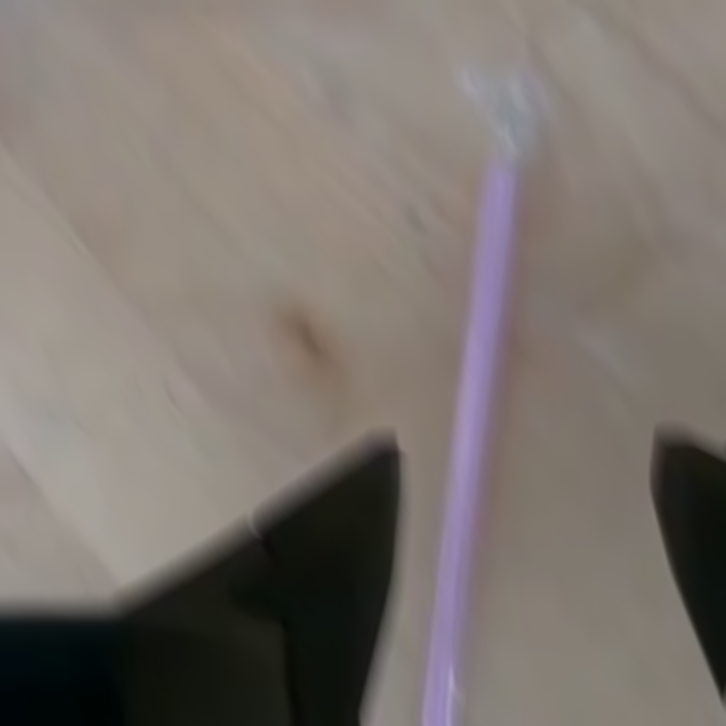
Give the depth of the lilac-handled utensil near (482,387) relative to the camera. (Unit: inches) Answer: Approximately 5.3 inches.
